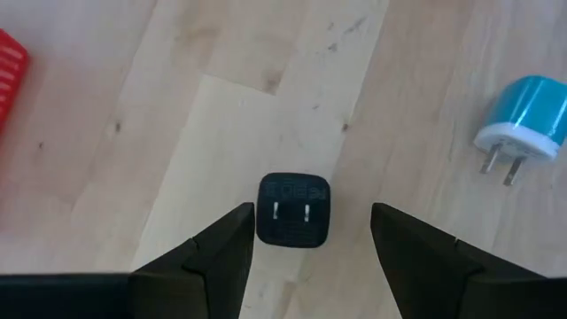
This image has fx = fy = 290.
Depth to the light blue plug at column 524, row 120, please.
A: 8 centimetres
B: 22 centimetres
C: 37 centimetres
D: 13 centimetres
Answer: D: 13 centimetres
Camera distance of the spot at column 539, row 70?
A: 16 centimetres
B: 56 centimetres
C: 9 centimetres
D: 30 centimetres
Answer: A: 16 centimetres
If I'm looking through this camera, how far away is the black plug at column 292, row 210?
A: 12 centimetres
B: 43 centimetres
C: 80 centimetres
D: 23 centimetres
Answer: A: 12 centimetres
